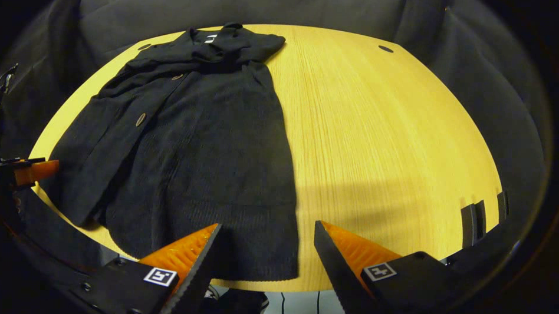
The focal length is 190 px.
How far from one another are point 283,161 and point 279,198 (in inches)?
1.67

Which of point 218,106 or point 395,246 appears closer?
point 395,246

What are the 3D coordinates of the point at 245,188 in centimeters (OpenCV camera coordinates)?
(-3.0, 3.2, 16.7)

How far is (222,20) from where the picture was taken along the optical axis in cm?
60.4

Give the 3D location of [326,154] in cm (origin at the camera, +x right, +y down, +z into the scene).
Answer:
(5.0, -0.3, 19.9)

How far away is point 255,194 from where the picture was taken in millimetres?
165

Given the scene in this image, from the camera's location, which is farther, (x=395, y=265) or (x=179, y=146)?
(x=179, y=146)

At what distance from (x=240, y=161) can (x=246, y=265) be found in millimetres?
108

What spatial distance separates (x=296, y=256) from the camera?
0.439 feet

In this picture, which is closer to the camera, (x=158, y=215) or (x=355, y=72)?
(x=158, y=215)

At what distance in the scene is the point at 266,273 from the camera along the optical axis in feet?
0.411

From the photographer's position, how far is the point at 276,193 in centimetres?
16.6

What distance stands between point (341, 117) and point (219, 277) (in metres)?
0.240

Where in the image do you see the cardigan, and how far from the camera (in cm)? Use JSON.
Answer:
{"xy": [183, 150], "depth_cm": 18.2}

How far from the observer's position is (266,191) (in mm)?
167

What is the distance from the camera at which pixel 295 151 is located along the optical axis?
19.9 centimetres

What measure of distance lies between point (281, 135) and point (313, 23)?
2.433 feet

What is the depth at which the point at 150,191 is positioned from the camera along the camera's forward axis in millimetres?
152
